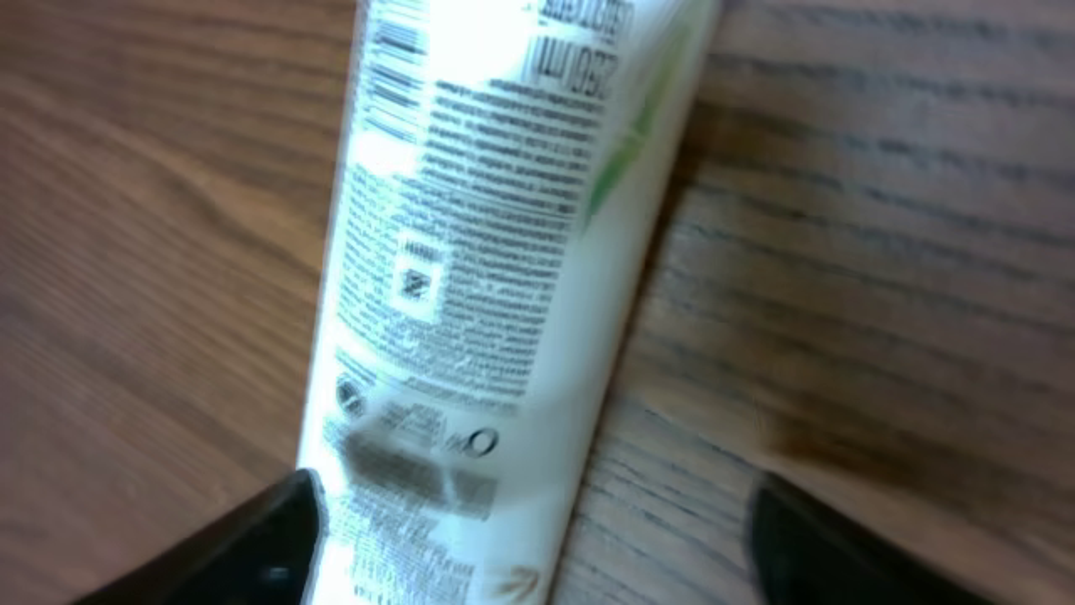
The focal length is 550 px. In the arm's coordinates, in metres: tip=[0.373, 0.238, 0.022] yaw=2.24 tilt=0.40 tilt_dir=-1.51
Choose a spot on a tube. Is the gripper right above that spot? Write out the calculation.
Tube: pixel (521, 98)
Going straight down, the gripper lands at: (543, 480)
Error right in the image ≈ 0.002 m
Error up in the image ≈ 0.064 m
Image right, in the arm's axes = (cos(yaw), sin(yaw)) = (cos(2.24), sin(2.24)) = (-0.620, 0.784)
Image up, in the arm's axes = (-sin(yaw), cos(yaw)) = (-0.784, -0.620)
Move = error right · image right + error up · image up = 0.002 · (-0.620, 0.784) + 0.064 · (-0.784, -0.620) = (-0.051, -0.038) m
Goal = tip + move = (0.373, 0.238) + (-0.051, -0.038) = (0.322, 0.200) m
Length of the move = √((-0.051)² + (-0.038)²) = 0.064 m
Lined up (within 0.02 m)? 0.064 ≥ 0.02, so no
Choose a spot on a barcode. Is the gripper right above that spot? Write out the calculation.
Barcode: pixel (397, 57)
Going straight down, the gripper lands at: (543, 480)
Error right in the image ≈ -0.015 m
Error up in the image ≈ 0.070 m
Image right, in the arm's axes = (cos(yaw), sin(yaw)) = (cos(2.24), sin(2.24)) = (-0.620, 0.784)
Image up, in the arm's axes = (-sin(yaw), cos(yaw)) = (-0.784, -0.620)
Move = error right · image right + error up · image up = -0.015 · (-0.620, 0.784) + 0.070 · (-0.784, -0.620) = (-0.046, -0.055) m
Goal = tip + move = (0.373, 0.238) + (-0.046, -0.055) = (0.327, 0.183) m
Length of the move = √((-0.046)² + (-0.055)²) = 0.072 m
Lined up (within 0.02 m)? 0.072 ≥ 0.02, so no
